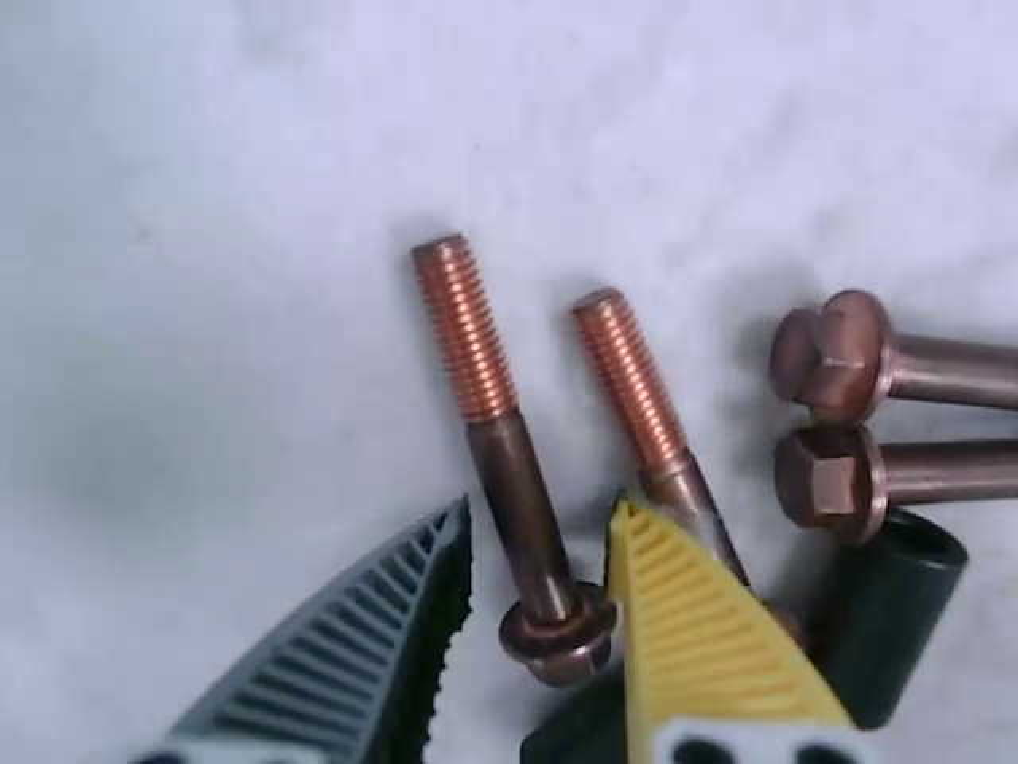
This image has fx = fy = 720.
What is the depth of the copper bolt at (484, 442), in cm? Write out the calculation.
True size ≈ 7.9 cm
Endpoints: (412, 262), (580, 680)
Apparent size = √((580 - 412)² + (680 - 262)²) = 450 px
Distance from the camera = focal length × true size / apparent size = 720 × 7.9 / 450 = 12.6 cm
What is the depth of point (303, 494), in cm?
13.9
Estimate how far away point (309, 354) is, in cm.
12.9
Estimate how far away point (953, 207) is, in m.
0.12
